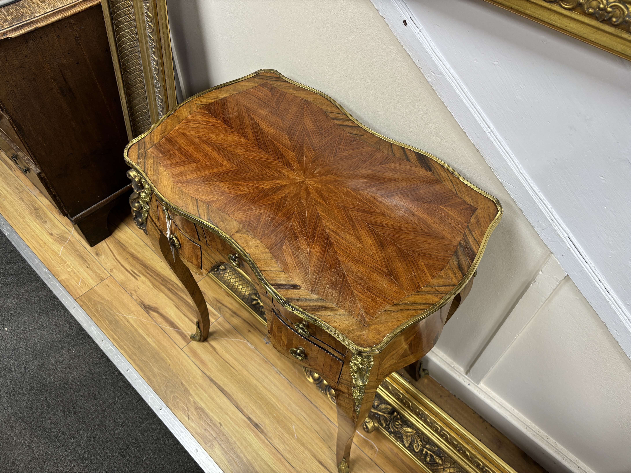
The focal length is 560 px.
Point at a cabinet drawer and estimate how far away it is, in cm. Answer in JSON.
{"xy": [308, 348], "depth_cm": 98.0}
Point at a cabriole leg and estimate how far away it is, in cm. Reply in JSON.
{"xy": [183, 278], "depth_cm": 135.1}
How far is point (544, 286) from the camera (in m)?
1.069
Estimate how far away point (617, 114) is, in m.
0.833
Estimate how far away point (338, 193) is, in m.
1.028
